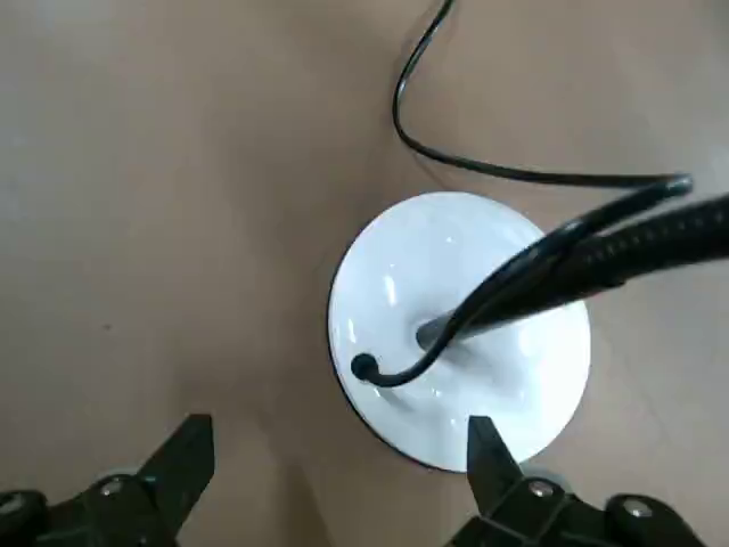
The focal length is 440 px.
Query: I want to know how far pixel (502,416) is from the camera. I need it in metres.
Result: 0.214 metres
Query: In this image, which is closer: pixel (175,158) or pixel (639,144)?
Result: Pixel (175,158)
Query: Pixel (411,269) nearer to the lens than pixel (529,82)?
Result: Yes
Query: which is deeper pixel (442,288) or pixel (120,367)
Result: Pixel (442,288)
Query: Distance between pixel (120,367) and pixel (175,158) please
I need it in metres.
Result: 0.101 metres
